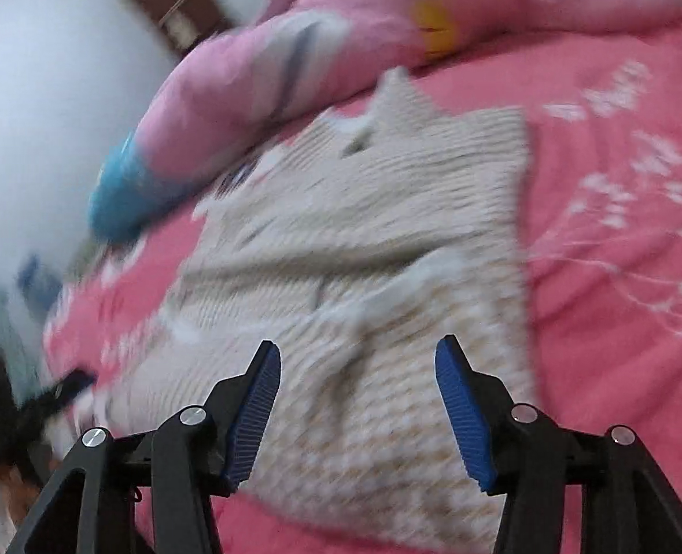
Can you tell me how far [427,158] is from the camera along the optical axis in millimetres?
300

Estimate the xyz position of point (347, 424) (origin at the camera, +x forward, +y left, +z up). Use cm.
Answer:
(19.1, -0.3, -8.3)

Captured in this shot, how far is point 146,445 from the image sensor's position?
0.242 feet

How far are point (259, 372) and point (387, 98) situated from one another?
403mm

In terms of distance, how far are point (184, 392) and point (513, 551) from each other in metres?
0.292

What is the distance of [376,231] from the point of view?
9.96 inches

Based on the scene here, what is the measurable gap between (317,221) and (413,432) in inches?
7.19

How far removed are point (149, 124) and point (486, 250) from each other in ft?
2.559

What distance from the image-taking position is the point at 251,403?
0.307ft

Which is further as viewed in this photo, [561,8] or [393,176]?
[561,8]

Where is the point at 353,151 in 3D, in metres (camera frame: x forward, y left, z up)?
(0.402, -0.014, 0.148)

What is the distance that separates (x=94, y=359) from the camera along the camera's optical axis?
0.501 m

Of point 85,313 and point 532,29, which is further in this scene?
point 85,313

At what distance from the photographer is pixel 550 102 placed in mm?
296

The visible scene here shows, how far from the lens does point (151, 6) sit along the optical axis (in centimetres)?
205.4

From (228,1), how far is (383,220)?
2696 mm

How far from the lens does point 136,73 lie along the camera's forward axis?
2.158m

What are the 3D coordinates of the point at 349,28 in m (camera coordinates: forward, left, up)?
(0.516, -0.011, 0.433)

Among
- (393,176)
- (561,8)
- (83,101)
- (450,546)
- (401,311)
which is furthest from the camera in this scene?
(83,101)

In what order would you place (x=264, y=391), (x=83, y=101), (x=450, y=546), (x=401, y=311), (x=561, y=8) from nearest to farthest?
(x=264, y=391) → (x=450, y=546) → (x=401, y=311) → (x=561, y=8) → (x=83, y=101)

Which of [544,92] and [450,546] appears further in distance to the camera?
[544,92]

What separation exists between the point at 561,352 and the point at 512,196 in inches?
4.54

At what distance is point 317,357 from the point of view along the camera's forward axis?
0.214 meters
